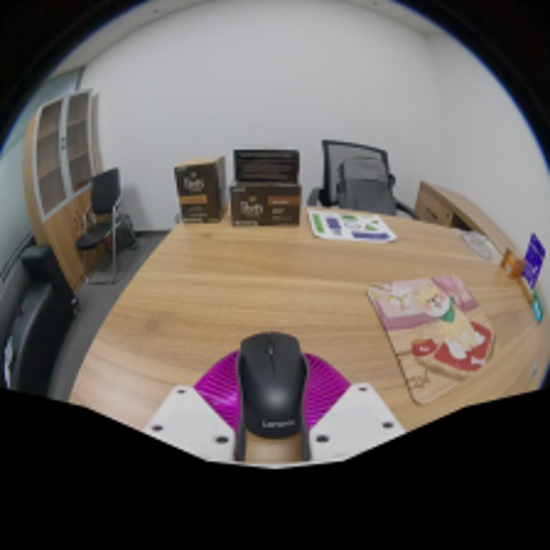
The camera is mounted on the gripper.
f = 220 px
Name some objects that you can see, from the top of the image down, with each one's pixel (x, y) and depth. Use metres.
- black mesh office chair: [357, 175]; 1.001 m
- brown cardboard box: [200, 182]; 0.414 m
- brown cardboard box: [261, 202]; 0.428 m
- white printed paper sheet: [325, 224]; 0.472 m
- cartoon dog mouse pad: [440, 337]; 0.232 m

